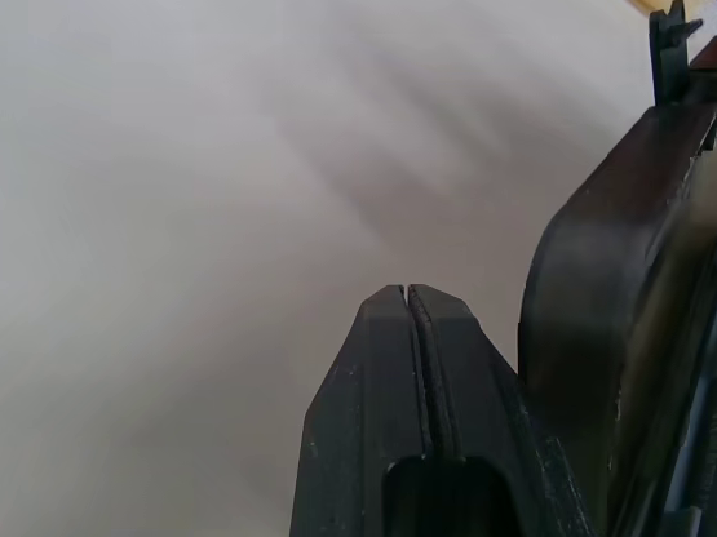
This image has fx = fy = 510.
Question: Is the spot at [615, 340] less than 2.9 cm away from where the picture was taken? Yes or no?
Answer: no

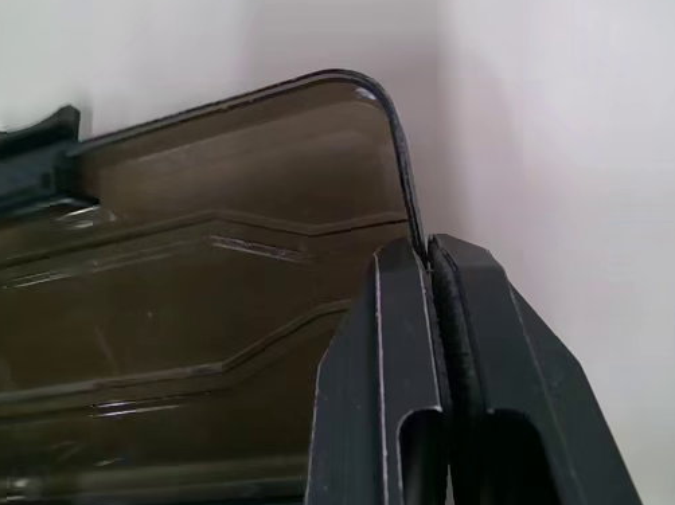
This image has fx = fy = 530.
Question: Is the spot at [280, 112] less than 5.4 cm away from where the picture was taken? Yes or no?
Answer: no

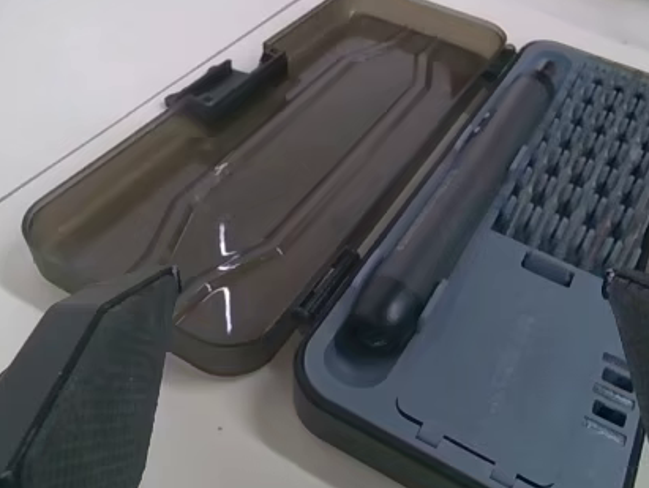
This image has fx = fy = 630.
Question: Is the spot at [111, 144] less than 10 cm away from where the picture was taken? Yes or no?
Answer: no

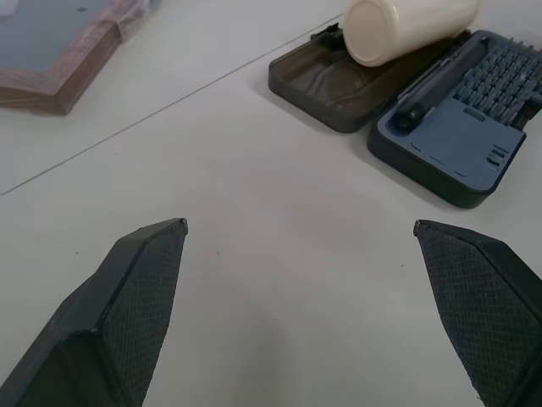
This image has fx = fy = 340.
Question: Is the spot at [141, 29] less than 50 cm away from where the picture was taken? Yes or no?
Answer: yes

